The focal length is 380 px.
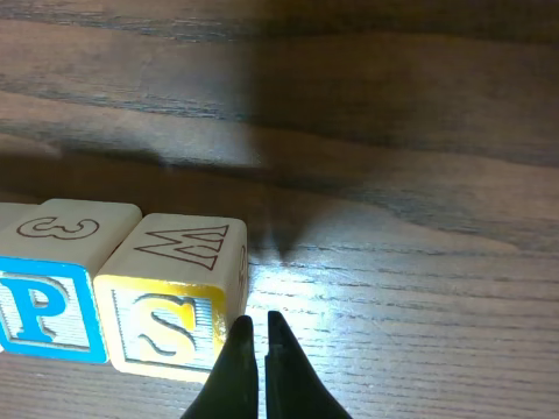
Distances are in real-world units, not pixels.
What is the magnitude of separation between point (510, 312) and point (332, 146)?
0.070 meters

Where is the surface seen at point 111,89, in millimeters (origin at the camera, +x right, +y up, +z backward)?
(-42, 30, -91)

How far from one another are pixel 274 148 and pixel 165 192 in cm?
3.3

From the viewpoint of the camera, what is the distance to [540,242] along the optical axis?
10.1cm

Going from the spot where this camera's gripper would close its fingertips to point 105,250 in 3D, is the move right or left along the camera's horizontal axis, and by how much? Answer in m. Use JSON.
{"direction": "left", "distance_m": 0.033}

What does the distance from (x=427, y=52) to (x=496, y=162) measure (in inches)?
1.22

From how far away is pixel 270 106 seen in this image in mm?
90

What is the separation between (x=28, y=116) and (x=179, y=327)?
0.069 metres

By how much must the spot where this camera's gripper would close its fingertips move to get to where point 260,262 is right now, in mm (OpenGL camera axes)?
(3, 19, -15)

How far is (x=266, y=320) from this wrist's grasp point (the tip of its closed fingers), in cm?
2.5

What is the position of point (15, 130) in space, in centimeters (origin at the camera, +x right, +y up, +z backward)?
(-7.2, 2.2, -9.7)

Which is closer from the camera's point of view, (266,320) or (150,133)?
(150,133)

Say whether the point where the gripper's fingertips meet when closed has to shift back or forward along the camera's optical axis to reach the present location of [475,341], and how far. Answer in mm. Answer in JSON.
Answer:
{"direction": "forward", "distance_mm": 21}

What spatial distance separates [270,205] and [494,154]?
5.4 cm

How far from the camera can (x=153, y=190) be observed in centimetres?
10.2

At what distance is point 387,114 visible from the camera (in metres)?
0.089

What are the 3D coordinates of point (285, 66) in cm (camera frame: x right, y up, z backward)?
(0.1, 3.3, -8.6)

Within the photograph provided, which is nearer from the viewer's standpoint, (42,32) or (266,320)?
(42,32)

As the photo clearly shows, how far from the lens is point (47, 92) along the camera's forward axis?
0.302 ft

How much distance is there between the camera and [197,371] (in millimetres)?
91

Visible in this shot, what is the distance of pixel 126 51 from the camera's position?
0.087 m

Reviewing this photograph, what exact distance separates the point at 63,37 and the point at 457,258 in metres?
0.114

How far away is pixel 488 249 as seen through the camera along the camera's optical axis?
4.04 inches

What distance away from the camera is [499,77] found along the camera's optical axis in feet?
0.278

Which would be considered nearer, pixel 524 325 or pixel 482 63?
pixel 482 63
